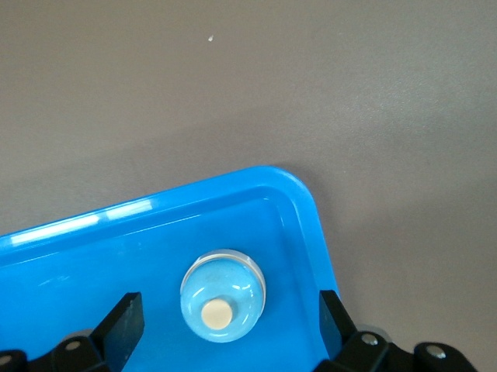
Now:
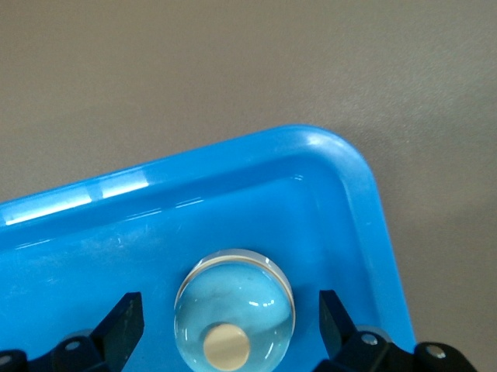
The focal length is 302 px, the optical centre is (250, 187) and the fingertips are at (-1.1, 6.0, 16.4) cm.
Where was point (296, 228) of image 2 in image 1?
[266, 233]
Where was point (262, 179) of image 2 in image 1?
[241, 200]
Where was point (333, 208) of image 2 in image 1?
[290, 220]
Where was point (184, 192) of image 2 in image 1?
[185, 211]
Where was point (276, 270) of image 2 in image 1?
[252, 263]
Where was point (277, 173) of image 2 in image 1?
[252, 197]
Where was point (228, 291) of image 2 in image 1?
[218, 278]
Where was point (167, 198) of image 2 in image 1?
[171, 215]
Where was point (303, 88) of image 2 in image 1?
[271, 134]
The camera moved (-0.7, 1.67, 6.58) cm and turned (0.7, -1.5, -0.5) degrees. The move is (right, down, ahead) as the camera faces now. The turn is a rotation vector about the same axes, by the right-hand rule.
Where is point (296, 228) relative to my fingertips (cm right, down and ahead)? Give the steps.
Same point in image 1: (266, 233)
Lens distortion: small
With the camera's turn undone = (266, 233) rotated by (-0.7, 1.5, 0.5) degrees = (274, 237)
Disparity in x = 274 - 296 = -22 px
Pixels from centre = 274 - 250 = 24 px
Depth = (focal length · move right - pixels from centre · move ahead) / disparity = (302 · (-0.7) - 24 · 6.58) / (-22) = (-211.4 - 157.92) / (-22) = -369.32 / (-22) = 16.8 cm
Right of the camera = (x - centre x) · depth / focal length = (296 - 250) · 16.8 / 302 = 2.6 cm
Down from the camera = (y - centre y) · depth / focal length = (228 - 187) · 16.8 / 302 = 2.3 cm
From the fingertips = (right, down, depth) - fingertips = (2.6, 2.3, 16.8) - (-1.1, 6.0, 16.4) = (3.7, -3.7, 0.4) cm
Would the fingertips close on that exact spot? no
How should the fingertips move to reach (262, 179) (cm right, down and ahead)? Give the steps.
Same point in image 1: (241, 200)
Lens distortion: small
With the camera's turn undone = (241, 200) rotated by (-0.7, 1.5, 0.5) degrees = (249, 204)
Disparity in y = 204 - 179 = 25 px
Pixels from centre = 204 - 187 = 17 px
Depth = (focal length · move down - pixels from centre · move ahead) / disparity = (302 · 1.67 - 17 · 6.58) / 25 = (504.34 - 111.86) / 25 = 392.48 / 25 = 15.7 cm
Right of the camera = (x - centre x) · depth / focal length = (262 - 250) · 15.7 / 302 = 0.6 cm
Down from the camera = (y - centre y) · depth / focal length = (179 - 187) · 15.7 / 302 = -0.4 cm
From the fingertips = (right, down, depth) - fingertips = (0.6, -0.4, 15.7) - (-1.1, 6.0, 16.4) = (1.7, -6.4, -0.7) cm
Would the fingertips close on that exact spot? no
